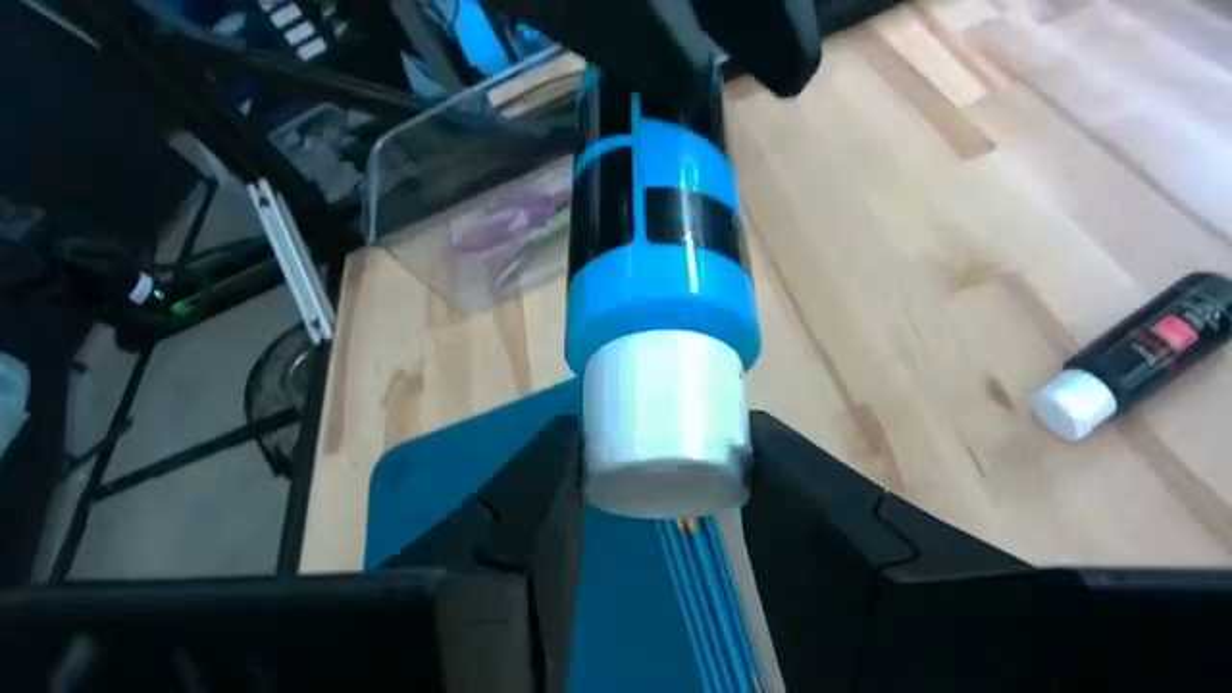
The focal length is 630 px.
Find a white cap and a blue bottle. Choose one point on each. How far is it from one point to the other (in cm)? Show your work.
White cap: pixel (665, 407), depth ≈ 8.9 cm
Blue bottle: pixel (661, 330), depth ≈ 9.6 cm
Gap across the image ≈ 1.1 cm
Depth gap = 9.6 - 8.9 = 0.7 cm
Distance = sqrt(gap across the image^2 + depth gap^2) = sqrt(1.1^2 + 0.7^2) = 1.3 cm
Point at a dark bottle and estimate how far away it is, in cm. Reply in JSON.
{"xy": [1179, 328], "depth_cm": 28.0}
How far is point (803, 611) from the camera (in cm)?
7.9
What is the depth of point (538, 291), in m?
0.499
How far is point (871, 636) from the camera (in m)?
0.063
